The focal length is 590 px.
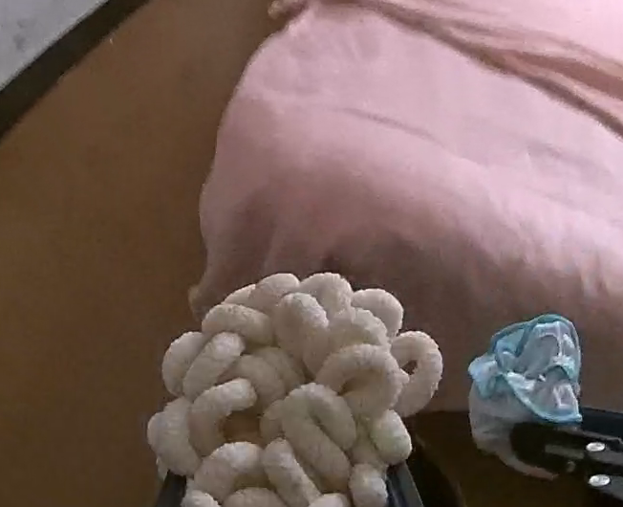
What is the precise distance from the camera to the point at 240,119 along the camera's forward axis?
20.36 inches

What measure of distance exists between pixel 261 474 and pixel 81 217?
92.9cm

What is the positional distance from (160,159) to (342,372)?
1022mm

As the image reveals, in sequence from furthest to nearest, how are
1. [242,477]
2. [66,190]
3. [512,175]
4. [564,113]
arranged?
1. [66,190]
2. [564,113]
3. [512,175]
4. [242,477]

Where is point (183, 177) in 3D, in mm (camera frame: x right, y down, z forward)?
(-231, -142, 1056)

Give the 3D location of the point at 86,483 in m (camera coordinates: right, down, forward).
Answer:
(-0.292, 0.293, 0.679)

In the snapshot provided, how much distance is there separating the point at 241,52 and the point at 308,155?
100.0 centimetres

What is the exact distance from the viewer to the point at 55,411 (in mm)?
731

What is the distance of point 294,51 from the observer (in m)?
0.607

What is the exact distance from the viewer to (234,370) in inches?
4.75

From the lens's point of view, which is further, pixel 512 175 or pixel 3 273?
pixel 3 273

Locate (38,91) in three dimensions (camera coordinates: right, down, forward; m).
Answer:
(-0.563, -0.356, 1.112)

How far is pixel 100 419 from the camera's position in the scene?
73.9cm

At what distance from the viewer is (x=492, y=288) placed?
0.456 m

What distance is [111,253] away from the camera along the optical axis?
916 mm

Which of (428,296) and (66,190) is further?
(66,190)

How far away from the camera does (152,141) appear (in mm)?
1103

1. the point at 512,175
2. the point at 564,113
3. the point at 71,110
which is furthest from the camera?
the point at 71,110

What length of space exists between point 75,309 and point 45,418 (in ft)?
0.597

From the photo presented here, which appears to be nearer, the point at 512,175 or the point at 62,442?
the point at 512,175

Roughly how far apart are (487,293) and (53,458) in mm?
586

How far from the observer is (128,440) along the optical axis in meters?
0.731

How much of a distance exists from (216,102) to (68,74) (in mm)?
346
